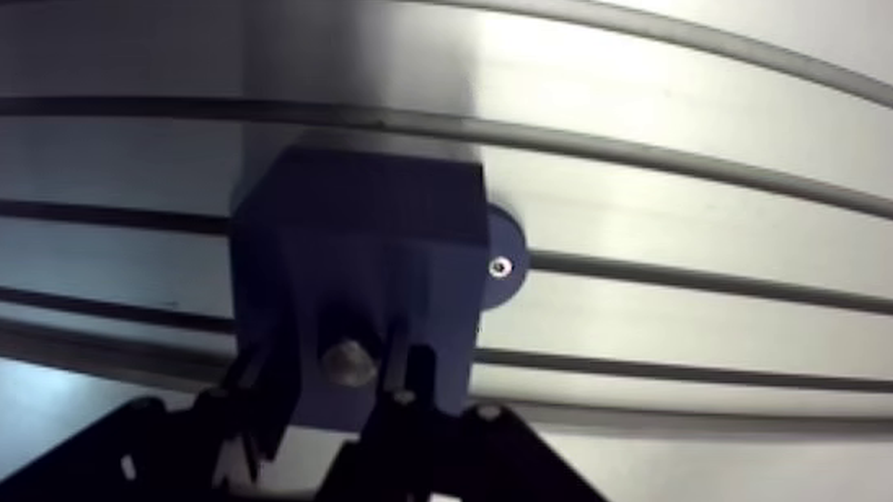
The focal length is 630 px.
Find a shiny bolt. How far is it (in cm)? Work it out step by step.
Position in the image: (347, 359)
Edge pixels: (330, 347), (367, 384)
Apparent size = √((367 − 330)² + (384 − 347)²) = 52 px
Actual size ≈ 1.6 cm
Distance = focal length × actual size / apparent size = 630 × 1.6 / 52 = 19.4 cm
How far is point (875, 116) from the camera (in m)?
0.212
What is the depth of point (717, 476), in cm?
30.1
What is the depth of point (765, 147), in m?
0.222
